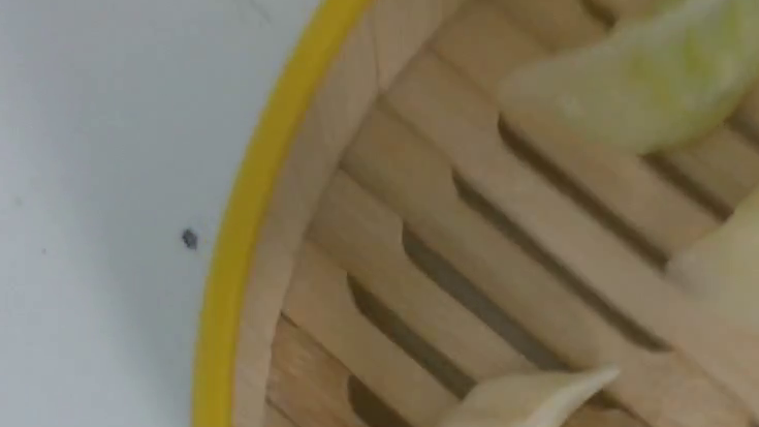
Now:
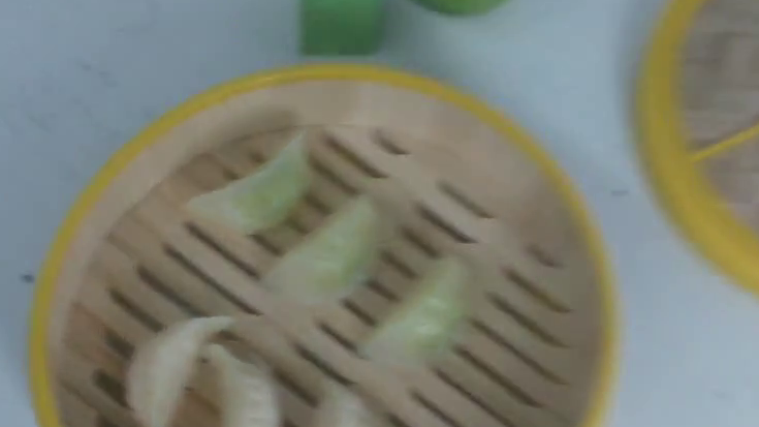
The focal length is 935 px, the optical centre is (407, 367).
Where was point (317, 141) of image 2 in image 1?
out of view
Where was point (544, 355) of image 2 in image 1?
out of view
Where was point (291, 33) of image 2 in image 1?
out of view
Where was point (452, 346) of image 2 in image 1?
out of view
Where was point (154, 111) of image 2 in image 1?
out of view
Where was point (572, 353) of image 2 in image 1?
out of view
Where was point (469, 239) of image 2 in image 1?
out of view
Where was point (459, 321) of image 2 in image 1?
out of view
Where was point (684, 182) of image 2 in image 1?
out of view
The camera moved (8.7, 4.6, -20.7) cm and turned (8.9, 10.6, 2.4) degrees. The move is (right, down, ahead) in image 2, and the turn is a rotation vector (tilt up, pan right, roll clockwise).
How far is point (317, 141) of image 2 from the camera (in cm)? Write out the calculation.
In image 1: out of view, so can't triangulate
Depth ≈ 40.3 cm
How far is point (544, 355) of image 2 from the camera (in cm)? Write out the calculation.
In image 1: out of view, so can't triangulate
Depth ≈ 39.6 cm
